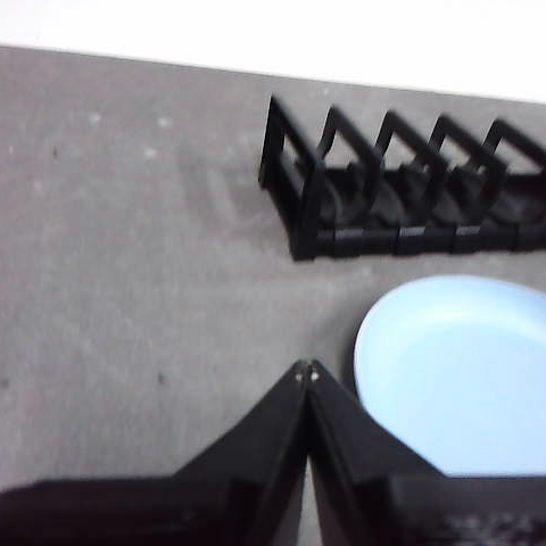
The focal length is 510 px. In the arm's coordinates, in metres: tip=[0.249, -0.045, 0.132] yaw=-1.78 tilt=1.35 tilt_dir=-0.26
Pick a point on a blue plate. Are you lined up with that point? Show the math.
Blue plate: pixel (488, 374)
Where the gripper would land if lowered vertically: below the image
Offset right in the image ~ 0.131 m
Offset up in the image ~ 0.128 m
Image right, in the arm's axes = (cos(yaw), sin(yaw)) = (cos(-1.78), sin(-1.78)) = (-0.208, -0.978)
Image up, in the arm's axes = (-sin(yaw), cos(yaw)) = (0.978, -0.208)
Move = offset right * image right + offset up * image up = 0.131 * (-0.208, -0.978) + 0.128 * (0.978, -0.208) = (0.098, -0.155) m
Goal = tip + move = (0.249, -0.045) + (0.098, -0.155) = (0.347, -0.200) m
Length of the move = sqrt(0.098**2 + (-0.155)**2) = 0.183 m
Lined up (within 0.02 m)? 0.183 >= 0.02, so no
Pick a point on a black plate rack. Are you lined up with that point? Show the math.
Black plate rack: pixel (425, 205)
Where the gripper would land if lowered vertically: below the image
Offset right in the image ~ 0.114 m
Offset up in the image ~ 0.284 m
Image right, in the arm's axes = (cos(yaw), sin(yaw)) = (cos(-1.78), sin(-1.78)) = (-0.208, -0.978)
Image up, in the arm's axes = (-sin(yaw), cos(yaw)) = (0.978, -0.208)
Move = offset right * image right + offset up * image up = 0.114 * (-0.208, -0.978) + 0.284 * (0.978, -0.208) = (0.254, -0.171) m
Goal = tip + move = (0.249, -0.045) + (0.254, -0.171) = (0.503, -0.216) m
Length of the move = sqrt(0.254**2 + (-0.171)**2) = 0.306 m
Lined up (within 0.02 m)? 0.306 >= 0.02, so no
